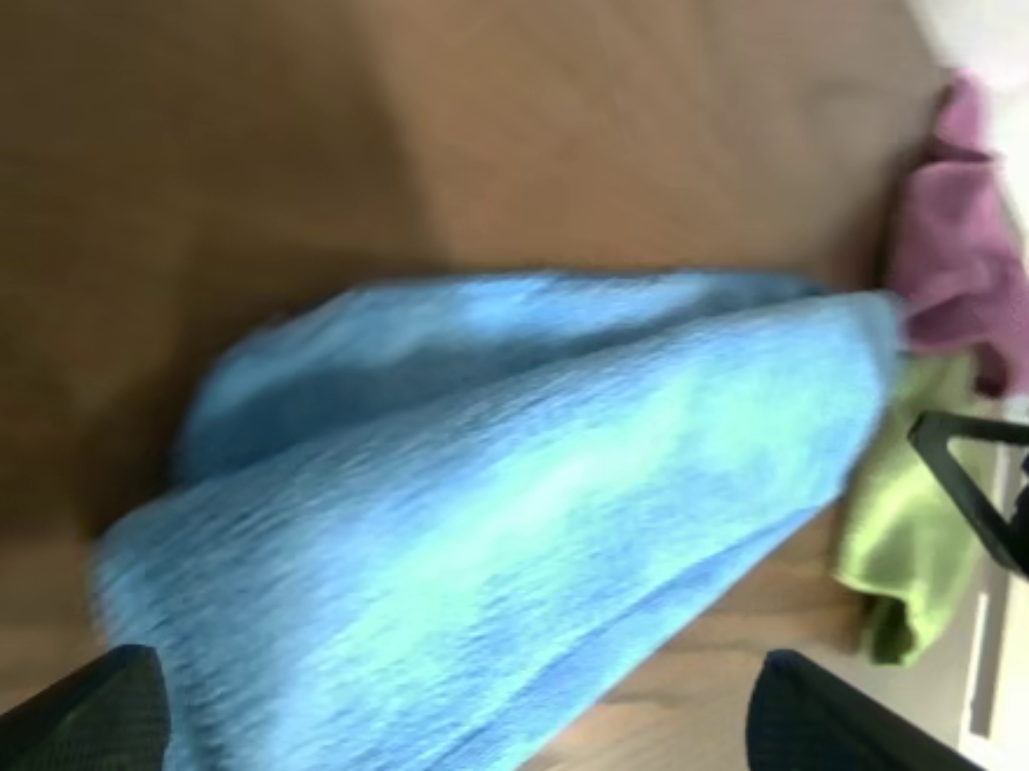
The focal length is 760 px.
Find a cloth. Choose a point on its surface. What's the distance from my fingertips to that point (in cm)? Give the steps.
Where the fingertips would meet: at (443, 685), depth: about 9.5 cm
Cloth: at (500, 460), depth: about 15.7 cm
Ahead = object depth - fingertip depth = 15.7 - 9.5 = 6.2 cm
Right of the fingertips: about 1.1 cm
Down from the fingertips: about -2.5 cm
Distance = sqrt(ahead^2 + right^2 + down^2) = sqrt(6.2^2 + 1.1^2 + (-2.5)^2) = 6.8 cm
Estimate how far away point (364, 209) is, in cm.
15.5
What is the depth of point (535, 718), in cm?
18.7
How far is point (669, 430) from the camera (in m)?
0.21
